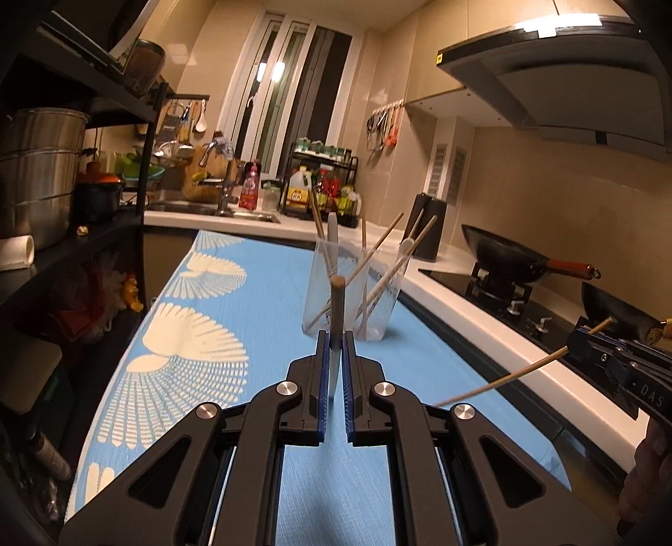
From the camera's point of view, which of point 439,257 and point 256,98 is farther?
point 256,98

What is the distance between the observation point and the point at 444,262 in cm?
101.6

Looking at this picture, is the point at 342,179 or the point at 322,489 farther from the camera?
the point at 342,179

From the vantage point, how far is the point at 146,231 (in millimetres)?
767

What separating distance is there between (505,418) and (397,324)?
279mm

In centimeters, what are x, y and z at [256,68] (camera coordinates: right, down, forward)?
(-51.4, -131.0, 120.9)

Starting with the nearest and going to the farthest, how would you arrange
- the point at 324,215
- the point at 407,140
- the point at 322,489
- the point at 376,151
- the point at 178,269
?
1. the point at 322,489
2. the point at 178,269
3. the point at 407,140
4. the point at 376,151
5. the point at 324,215

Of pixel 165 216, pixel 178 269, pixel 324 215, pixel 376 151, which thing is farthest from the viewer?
pixel 324 215

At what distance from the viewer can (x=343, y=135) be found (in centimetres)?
148.1

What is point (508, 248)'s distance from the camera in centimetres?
54.2

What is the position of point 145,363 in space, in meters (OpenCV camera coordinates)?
(-0.221, 0.104, 0.225)

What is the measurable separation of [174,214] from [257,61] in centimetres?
119.8

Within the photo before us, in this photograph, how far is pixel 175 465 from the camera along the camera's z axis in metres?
0.044

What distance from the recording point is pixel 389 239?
4.078ft

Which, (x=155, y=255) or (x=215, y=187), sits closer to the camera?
(x=155, y=255)

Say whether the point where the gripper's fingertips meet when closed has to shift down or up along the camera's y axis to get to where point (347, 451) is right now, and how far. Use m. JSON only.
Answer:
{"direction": "down", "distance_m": 0.134}

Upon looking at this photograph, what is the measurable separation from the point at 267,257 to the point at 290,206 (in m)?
0.716

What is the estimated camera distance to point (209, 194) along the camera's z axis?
1218 millimetres

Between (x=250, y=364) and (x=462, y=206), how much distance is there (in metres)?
1.228

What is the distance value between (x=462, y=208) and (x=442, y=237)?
0.186 metres

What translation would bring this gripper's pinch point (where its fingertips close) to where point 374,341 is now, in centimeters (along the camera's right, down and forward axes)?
(6.4, 7.9, 29.2)

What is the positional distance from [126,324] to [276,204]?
1.025m

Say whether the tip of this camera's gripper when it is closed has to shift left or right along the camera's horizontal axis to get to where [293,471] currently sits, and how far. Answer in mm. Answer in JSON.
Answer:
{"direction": "left", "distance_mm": 36}

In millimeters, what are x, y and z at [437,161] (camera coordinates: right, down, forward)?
(505, -560, 1144)

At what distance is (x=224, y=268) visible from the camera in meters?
0.562

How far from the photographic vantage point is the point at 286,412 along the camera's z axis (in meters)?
0.070

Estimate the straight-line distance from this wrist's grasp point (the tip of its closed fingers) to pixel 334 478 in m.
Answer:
0.147
